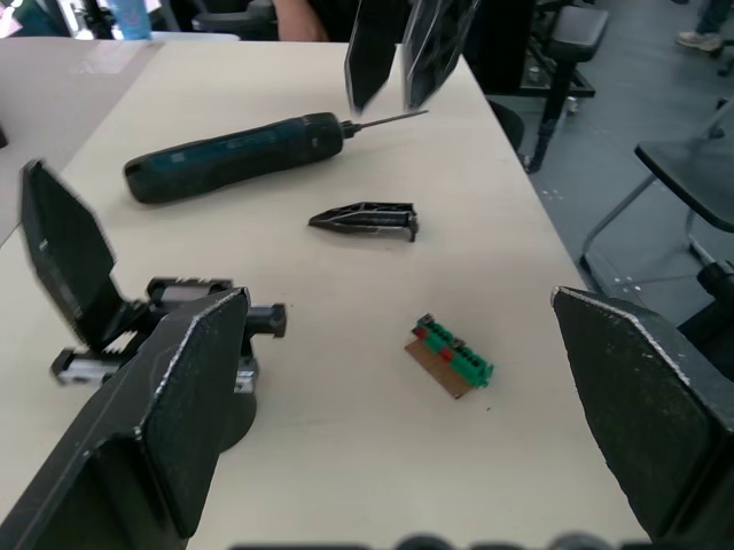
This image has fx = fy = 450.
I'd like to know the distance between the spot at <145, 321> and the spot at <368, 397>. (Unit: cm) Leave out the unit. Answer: 11.1
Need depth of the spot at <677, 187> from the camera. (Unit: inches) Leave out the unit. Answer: 36.4
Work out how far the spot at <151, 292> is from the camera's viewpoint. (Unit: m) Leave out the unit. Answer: 0.190
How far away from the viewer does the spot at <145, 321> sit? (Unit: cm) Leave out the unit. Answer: 18.3
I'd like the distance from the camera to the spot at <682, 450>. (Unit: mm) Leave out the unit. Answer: 62
